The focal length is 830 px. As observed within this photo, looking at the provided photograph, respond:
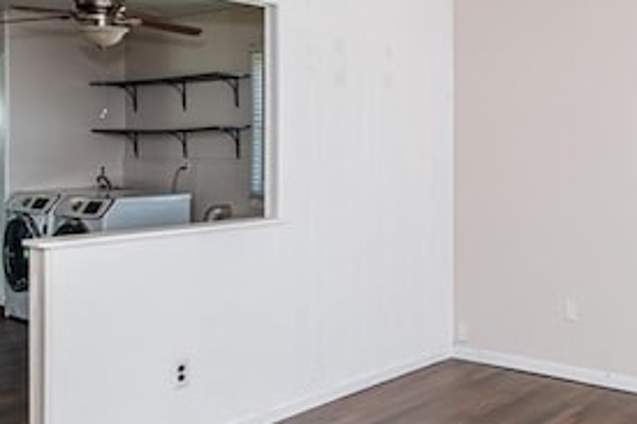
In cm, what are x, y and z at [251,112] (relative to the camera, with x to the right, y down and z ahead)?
(-51, -80, 671)

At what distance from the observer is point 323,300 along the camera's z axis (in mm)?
4435

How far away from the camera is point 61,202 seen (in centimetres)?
660

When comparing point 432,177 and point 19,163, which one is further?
point 19,163

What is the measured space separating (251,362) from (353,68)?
1.62 metres

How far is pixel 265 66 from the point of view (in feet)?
13.7

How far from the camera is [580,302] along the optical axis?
4.55 meters

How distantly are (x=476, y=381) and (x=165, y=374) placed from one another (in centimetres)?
179

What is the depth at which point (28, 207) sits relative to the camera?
6.82 m

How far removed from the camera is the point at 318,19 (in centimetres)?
428

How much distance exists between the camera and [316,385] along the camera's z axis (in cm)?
441

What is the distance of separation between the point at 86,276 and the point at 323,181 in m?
1.35

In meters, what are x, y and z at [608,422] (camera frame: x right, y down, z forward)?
(1.39, 1.02, 3.89)

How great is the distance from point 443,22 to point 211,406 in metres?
2.63

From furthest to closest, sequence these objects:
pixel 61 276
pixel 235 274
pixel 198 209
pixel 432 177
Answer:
pixel 198 209 → pixel 432 177 → pixel 235 274 → pixel 61 276

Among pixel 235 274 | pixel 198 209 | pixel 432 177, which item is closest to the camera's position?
pixel 235 274

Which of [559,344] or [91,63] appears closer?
[559,344]

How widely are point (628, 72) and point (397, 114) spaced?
1.34 metres

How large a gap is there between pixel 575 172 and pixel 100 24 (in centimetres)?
278

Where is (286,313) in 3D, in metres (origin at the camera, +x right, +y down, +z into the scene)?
(-0.14, 0.50, 4.26)

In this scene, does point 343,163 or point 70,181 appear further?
point 70,181

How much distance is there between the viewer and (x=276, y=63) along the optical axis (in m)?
4.12

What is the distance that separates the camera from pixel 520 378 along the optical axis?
4.68m
